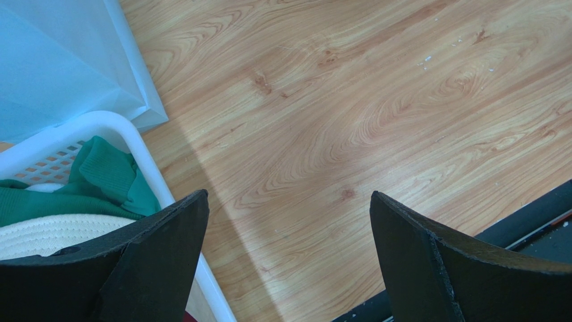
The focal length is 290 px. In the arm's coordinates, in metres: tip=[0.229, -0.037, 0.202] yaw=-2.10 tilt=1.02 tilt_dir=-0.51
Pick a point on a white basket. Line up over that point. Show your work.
White basket: pixel (36, 161)
Going straight down, the gripper lands at: (294, 204)
Gap right in the picture ≈ -0.226 m
Gap up in the picture ≈ 0.034 m
Picture right, in the arm's axes = (cos(yaw), sin(yaw)) = (cos(-2.10), sin(-2.10)) = (-0.505, -0.863)
Picture up, in the arm's axes = (-sin(yaw), cos(yaw)) = (0.863, -0.505)
Move = gap right × picture right + gap up × picture up = -0.226 × (-0.505, -0.863) + 0.034 × (0.863, -0.505) = (0.143, 0.178) m
New position = tip + move = (0.229, -0.037) + (0.143, 0.178) = (0.372, 0.141) m
Length of the move = √(0.143² + 0.178²) = 0.228 m
Lined up already (within 0.02 m)? 0.228 ≥ 0.02, so no
